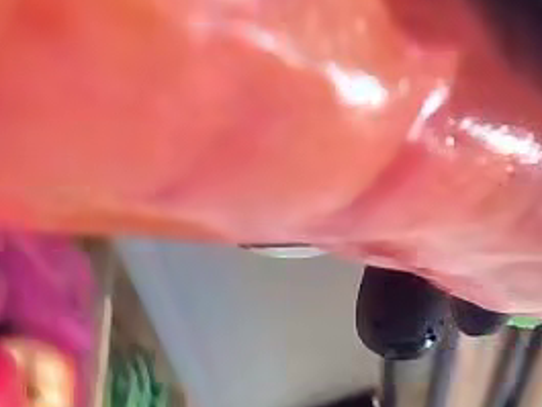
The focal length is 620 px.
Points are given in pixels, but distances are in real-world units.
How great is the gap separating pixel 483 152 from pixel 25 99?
0.05m

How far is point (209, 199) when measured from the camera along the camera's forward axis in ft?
0.24

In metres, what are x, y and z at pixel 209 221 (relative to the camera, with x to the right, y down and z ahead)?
(-0.007, 0.002, 0.077)

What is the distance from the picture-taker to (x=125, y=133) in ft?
0.22

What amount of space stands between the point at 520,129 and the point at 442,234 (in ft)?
0.06

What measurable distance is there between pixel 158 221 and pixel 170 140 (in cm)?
1.3

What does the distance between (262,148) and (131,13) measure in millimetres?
17

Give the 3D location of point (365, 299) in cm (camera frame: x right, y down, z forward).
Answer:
(2.1, 2.2, 14.2)

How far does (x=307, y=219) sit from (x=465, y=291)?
0.03 meters

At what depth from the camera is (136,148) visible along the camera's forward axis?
68 millimetres

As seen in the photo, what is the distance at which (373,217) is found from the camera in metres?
0.08

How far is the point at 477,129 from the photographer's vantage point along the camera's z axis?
7.3cm

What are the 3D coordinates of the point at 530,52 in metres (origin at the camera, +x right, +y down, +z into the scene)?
(0.030, -0.018, 0.070)

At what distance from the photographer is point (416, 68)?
69 millimetres

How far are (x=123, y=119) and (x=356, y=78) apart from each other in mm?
23

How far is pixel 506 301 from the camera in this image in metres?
0.10

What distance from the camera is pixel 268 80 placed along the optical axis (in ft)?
0.21

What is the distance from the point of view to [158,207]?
2.93 inches
